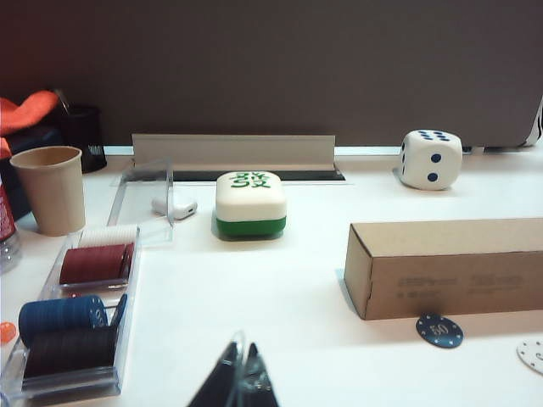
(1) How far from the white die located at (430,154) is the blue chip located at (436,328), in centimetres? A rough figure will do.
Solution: 34 centimetres
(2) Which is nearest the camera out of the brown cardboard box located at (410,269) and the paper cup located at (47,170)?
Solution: the brown cardboard box
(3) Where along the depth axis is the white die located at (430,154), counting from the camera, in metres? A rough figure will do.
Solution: 0.60 metres
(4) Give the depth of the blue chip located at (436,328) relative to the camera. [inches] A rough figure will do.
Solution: 13 inches
